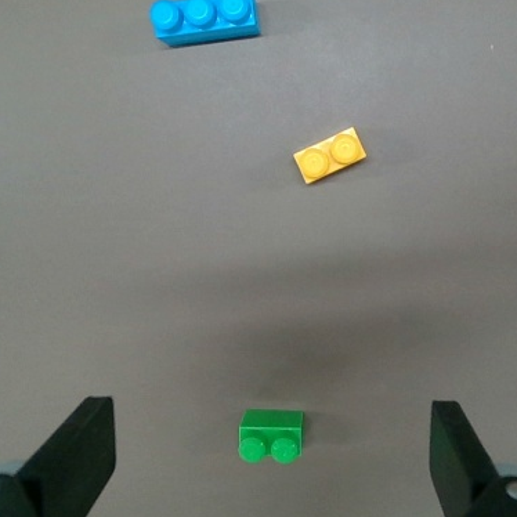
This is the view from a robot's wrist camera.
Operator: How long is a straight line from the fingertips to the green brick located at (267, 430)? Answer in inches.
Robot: 15.7 inches
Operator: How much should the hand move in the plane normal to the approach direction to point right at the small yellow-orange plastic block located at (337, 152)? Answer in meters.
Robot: Right: 0.036 meters; up: 0.084 meters
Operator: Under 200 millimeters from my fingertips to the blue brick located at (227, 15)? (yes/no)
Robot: No
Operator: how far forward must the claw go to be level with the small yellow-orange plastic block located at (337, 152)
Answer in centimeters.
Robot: 34.0 centimeters
